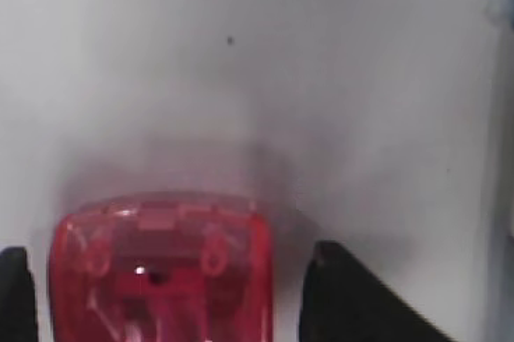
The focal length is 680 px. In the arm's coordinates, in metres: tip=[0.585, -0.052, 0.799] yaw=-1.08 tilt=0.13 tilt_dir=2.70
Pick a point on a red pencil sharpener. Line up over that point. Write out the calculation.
Red pencil sharpener: at (162, 325)
Spot straight below the gripper: (163, 263)
Error right in the picture ≈ 0.001 m
Error up in the picture ≈ -0.002 m
Picture right, in the arm's axes = (cos(yaw), sin(yaw)) = (cos(-1.08), sin(-1.08)) = (0.471, -0.882)
Picture up, in the arm's axes = (-sin(yaw), cos(yaw)) = (0.882, 0.471)
Move = error right × picture right + error up × picture up = 0.001 × (0.471, -0.882) + (-0.002) × (0.882, 0.471) = (-0.001, -0.002) m
Target = tip + move = (0.585, -0.052) + (-0.001, -0.002) = (0.584, -0.054) m
Distance to move = √((-0.001)² + (-0.002)²) = 0.002 m
Lined up before the move (within 0.02 m)? 0.002 < 0.02, so yes
